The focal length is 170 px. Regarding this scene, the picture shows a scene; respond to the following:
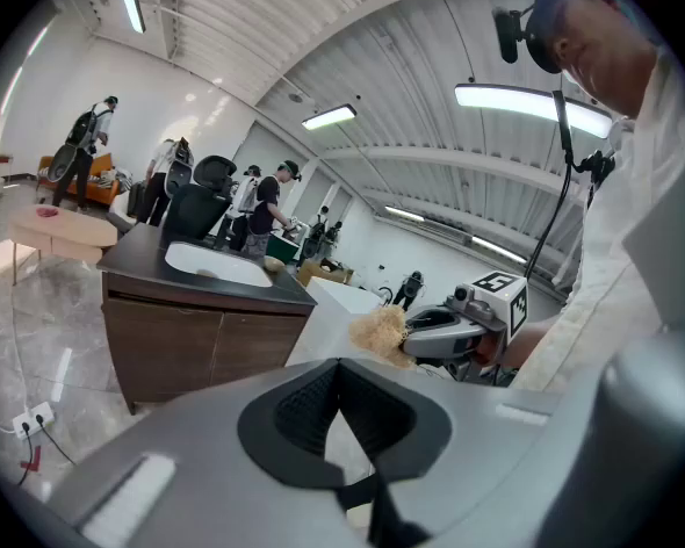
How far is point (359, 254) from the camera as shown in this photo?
506.0cm

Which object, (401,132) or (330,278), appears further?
(330,278)

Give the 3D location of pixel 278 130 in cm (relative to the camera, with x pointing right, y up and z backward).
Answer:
(-133.1, 301.1, -291.7)

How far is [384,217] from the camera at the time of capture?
4752 millimetres

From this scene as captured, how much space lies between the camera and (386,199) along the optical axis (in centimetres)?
411.4

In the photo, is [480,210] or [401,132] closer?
[401,132]

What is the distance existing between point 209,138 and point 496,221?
556.7 cm

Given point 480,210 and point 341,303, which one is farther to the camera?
point 480,210

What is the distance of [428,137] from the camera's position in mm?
1826

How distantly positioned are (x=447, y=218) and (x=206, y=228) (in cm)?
434.3

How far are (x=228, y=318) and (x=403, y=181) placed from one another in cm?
385.5

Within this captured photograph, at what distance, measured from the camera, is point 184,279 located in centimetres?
41.6

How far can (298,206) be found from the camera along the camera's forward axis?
4.104 m

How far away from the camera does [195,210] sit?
734 millimetres

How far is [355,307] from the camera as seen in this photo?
161.6 cm

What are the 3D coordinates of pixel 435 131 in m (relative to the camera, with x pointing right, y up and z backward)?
(1.165, 1.752, -1.660)

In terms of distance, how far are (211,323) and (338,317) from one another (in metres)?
1.153

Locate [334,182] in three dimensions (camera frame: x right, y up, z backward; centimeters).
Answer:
(-19.1, 241.2, -430.5)

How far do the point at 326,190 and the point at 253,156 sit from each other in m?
1.996

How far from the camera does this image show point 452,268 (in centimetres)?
368.7

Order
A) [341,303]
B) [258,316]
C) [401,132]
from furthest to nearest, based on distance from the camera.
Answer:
[401,132] → [341,303] → [258,316]

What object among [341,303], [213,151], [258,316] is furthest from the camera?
[213,151]

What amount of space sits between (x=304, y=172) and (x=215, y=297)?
4.117m
